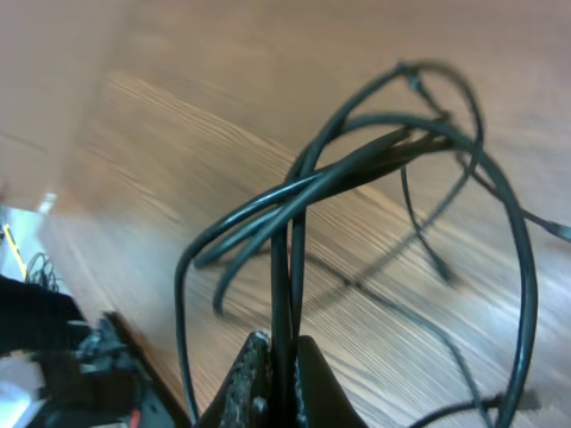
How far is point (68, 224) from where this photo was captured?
0.823 m

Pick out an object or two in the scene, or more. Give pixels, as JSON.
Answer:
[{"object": "cables", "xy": [391, 155]}]

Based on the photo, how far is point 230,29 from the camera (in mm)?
639

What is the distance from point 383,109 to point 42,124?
0.758m

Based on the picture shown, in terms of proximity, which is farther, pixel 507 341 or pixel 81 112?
pixel 81 112

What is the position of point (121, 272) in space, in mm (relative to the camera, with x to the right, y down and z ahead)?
(-280, 101, 664)

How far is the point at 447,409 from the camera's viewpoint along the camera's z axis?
1.078 feet

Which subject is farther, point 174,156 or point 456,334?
point 174,156

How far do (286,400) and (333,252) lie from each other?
1.179 feet

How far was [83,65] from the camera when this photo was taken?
0.851 metres

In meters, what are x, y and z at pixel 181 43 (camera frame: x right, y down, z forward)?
(-0.194, -0.319, 0.720)

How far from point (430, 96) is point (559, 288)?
212mm

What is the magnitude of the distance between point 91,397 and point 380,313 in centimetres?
35.4

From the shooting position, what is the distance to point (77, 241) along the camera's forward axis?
781mm

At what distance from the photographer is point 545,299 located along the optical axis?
0.305 meters

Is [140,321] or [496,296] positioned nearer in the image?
[496,296]

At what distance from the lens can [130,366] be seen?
1.808 feet

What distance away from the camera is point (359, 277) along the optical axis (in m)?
0.404
